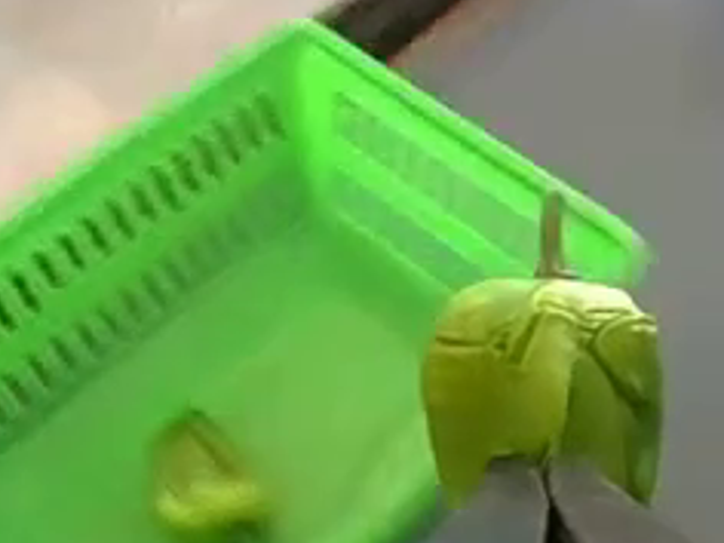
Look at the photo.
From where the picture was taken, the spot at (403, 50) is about 33.9 cm away.
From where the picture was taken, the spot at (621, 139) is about 31.2 cm away.
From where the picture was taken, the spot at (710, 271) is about 28.0 cm away.
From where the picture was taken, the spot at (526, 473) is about 10.0 cm away.
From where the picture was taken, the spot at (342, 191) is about 28.1 cm away.
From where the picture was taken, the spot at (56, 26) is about 169.6 cm away.
